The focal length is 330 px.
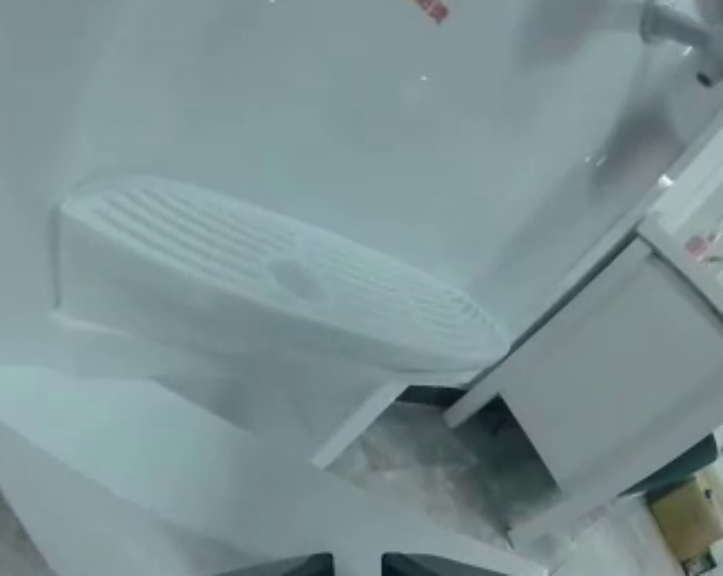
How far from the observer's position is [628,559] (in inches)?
37.20

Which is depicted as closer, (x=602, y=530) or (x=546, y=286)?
(x=546, y=286)

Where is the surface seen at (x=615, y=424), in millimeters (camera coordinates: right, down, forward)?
(608, 283, 632)

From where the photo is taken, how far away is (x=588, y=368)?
0.728m

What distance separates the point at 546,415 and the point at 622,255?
0.455m

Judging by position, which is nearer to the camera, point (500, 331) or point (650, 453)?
point (500, 331)

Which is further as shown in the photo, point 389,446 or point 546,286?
point 389,446

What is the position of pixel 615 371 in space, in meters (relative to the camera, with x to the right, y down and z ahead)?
(0.615, 0.164, 0.679)

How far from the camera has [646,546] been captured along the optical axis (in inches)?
45.89

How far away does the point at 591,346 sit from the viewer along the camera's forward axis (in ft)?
2.435

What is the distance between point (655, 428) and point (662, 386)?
9.8 centimetres

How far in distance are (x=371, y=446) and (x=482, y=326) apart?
59.9 cm

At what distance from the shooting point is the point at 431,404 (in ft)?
3.183

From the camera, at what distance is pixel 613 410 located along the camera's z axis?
0.648m

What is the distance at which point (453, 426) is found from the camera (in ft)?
3.114

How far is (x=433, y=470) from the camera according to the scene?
2.408 feet

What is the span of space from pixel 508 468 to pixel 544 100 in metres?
1.125

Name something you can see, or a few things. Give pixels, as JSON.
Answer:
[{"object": "door panel", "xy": [156, 477]}]
